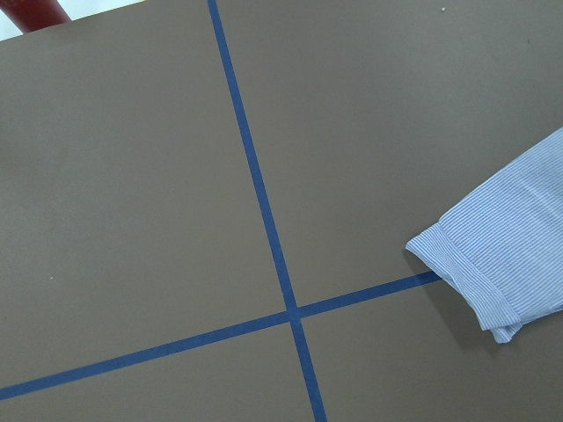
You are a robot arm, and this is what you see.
At what distance from the camera does the surface at x=214, y=105 appear in centimeters? Leave out the unit.
=> 44.3
Which object, the surface at x=492, y=323 or the surface at x=491, y=72, has more distance to the camera?
=> surface at x=491, y=72
Quick one: depth of the surface at x=109, y=149 in centimeters? Leave out the unit.
=> 43.6
distance the surface at x=492, y=323 and the surface at x=491, y=72
Give it in centimeters. Leave out the unit.
=> 26.2
Find the distance between the surface at x=93, y=98 and the camera. Give it in centimeters. Leave out the unit.
=> 45.6
I want to know how far the surface at x=356, y=25 is from the camera. Give it in centimeters. Leave out the unit.
=> 46.1
